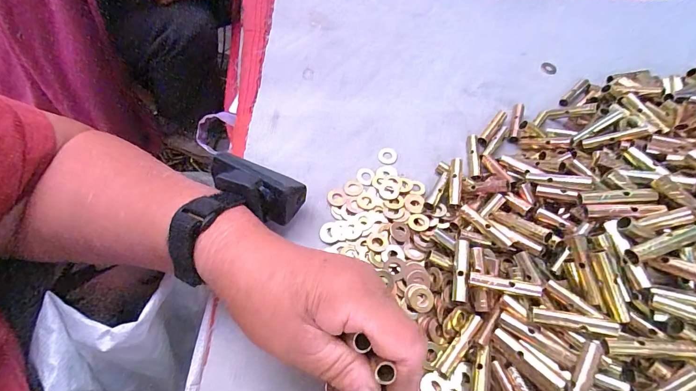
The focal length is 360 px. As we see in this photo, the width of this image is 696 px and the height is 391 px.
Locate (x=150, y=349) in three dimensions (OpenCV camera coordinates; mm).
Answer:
(-158, 123, 280)

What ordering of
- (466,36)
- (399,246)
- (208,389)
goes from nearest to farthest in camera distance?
(208,389) → (399,246) → (466,36)

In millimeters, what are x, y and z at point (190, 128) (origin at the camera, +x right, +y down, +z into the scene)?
(-363, -154, 811)

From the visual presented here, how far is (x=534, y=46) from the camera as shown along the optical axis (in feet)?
1.325

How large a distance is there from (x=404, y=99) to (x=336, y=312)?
0.788ft

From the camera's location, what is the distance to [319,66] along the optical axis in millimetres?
351

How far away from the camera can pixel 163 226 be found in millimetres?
221

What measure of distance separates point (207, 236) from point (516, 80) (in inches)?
13.61

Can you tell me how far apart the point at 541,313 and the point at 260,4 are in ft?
1.320

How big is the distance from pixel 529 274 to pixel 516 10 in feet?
1.112

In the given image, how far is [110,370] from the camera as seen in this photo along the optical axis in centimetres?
29.3

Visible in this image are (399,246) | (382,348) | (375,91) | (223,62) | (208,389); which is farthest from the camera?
(223,62)

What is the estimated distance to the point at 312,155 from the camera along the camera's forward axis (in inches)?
11.91

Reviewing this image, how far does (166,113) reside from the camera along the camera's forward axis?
0.788 m

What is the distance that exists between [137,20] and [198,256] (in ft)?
2.168

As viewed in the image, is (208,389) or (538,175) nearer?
(208,389)

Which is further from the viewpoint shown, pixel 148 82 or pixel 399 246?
pixel 148 82

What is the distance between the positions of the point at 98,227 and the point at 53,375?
0.389ft

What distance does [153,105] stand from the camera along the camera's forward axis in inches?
30.40

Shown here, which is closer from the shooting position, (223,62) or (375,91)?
(375,91)

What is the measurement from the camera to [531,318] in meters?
0.224

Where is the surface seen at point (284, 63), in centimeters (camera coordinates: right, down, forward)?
(-6.3, -13.1, 35.3)

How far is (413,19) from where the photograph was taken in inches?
16.17
